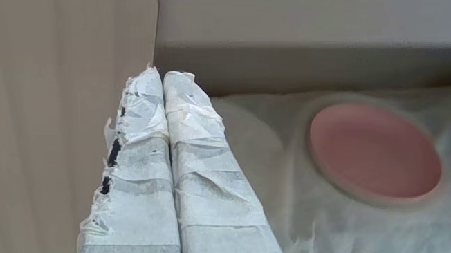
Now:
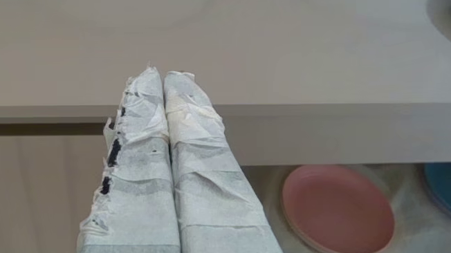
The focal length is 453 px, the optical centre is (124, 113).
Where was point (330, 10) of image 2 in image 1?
out of view
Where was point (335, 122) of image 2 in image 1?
out of view
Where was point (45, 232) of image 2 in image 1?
[31, 137]
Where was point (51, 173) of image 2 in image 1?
[37, 36]
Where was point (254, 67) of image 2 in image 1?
out of view
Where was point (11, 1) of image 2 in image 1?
out of view
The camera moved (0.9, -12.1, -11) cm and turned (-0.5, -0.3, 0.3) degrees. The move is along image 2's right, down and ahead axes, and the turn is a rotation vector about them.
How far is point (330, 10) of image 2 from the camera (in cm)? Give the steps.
Same point in image 1: out of view, so can't triangulate
Depth ≈ 51.6 cm
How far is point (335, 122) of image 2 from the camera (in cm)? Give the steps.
Same point in image 1: out of view, so can't triangulate
Depth ≈ 42.8 cm
